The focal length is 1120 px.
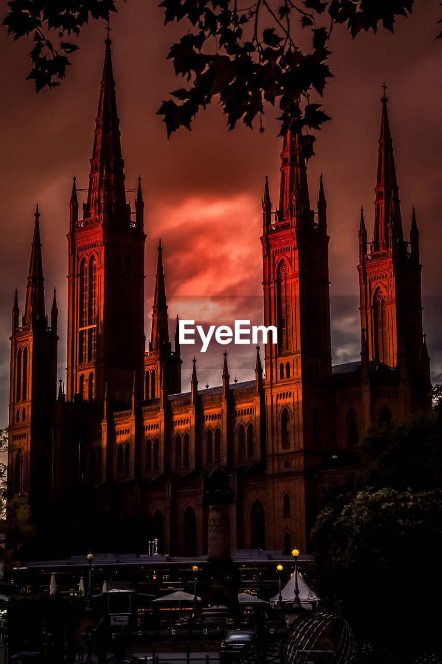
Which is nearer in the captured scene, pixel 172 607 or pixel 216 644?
pixel 216 644

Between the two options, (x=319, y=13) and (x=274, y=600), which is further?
(x=274, y=600)

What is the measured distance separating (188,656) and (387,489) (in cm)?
942

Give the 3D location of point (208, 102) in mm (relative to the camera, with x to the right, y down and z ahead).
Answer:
(-136, -2410, 11766)

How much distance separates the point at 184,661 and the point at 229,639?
13.8 ft

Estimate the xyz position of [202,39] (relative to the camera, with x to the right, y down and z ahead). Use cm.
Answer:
(-20, -306, 1171)

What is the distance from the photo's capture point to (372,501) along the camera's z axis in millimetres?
36719

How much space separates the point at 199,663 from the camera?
1483 inches

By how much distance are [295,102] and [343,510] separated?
93.6 feet

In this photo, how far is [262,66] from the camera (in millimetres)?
11578

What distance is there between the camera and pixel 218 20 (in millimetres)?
11977

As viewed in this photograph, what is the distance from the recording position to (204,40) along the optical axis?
465 inches

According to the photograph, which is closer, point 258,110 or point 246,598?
point 258,110

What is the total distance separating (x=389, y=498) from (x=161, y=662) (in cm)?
922

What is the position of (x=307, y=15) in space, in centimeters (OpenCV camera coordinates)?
(89, -326, 1156)

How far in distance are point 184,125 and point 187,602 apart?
217 ft

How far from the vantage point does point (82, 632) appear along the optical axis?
47000mm

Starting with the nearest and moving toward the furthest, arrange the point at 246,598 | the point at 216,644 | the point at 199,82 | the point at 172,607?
the point at 199,82
the point at 216,644
the point at 246,598
the point at 172,607

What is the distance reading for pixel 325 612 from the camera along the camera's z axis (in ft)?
68.7

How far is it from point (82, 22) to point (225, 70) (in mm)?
2155

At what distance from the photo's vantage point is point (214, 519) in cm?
5000

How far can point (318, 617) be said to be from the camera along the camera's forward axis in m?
21.6

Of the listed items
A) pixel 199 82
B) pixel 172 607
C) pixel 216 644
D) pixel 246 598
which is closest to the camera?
pixel 199 82
